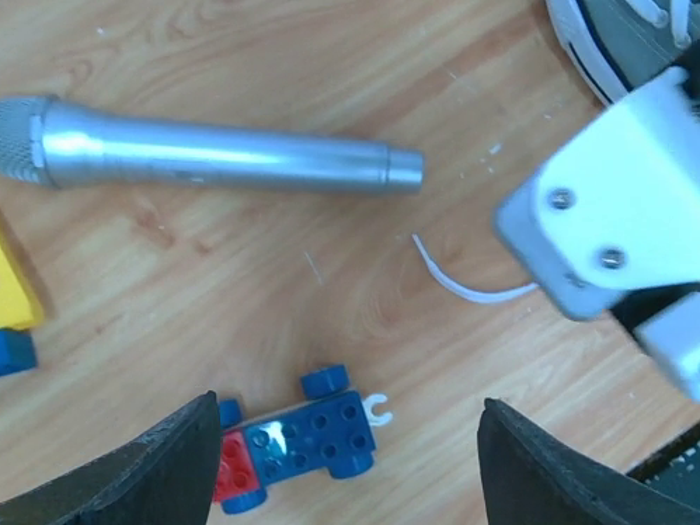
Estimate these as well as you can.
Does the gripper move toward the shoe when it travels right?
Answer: yes
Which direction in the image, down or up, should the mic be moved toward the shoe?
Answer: up
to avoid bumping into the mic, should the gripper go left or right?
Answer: right
